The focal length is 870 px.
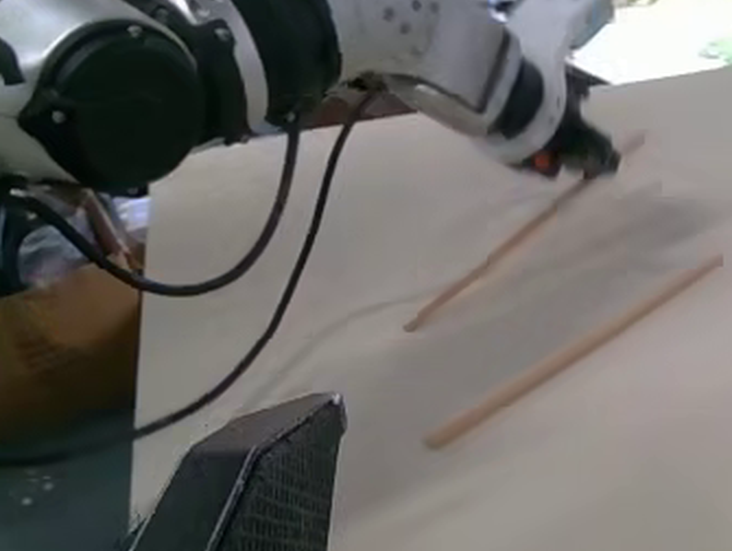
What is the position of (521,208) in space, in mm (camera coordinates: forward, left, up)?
(584, -106, 45)

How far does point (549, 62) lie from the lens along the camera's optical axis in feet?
1.552

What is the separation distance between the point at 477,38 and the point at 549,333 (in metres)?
0.155

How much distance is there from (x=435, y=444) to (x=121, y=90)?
0.644 ft

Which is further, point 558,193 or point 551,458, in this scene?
point 558,193

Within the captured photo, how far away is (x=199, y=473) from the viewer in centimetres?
7.4

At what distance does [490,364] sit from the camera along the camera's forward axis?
44.2cm

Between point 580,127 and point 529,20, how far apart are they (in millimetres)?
65

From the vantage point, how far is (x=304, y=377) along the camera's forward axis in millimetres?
450

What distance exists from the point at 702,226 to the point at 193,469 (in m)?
0.518

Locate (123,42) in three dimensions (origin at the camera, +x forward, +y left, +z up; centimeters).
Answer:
(32.0, 8.2, 7.9)

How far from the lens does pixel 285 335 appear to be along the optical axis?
488 mm

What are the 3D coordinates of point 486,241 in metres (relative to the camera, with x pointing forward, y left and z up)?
(0.553, -0.078, 0.022)

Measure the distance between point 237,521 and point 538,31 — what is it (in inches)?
17.92

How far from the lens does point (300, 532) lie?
82mm

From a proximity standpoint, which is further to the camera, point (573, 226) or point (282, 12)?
point (573, 226)

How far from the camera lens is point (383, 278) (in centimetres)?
52.9

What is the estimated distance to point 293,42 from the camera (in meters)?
0.379

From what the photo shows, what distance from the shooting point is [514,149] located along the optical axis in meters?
0.479

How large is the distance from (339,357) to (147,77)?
0.188m

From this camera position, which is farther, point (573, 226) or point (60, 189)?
point (573, 226)
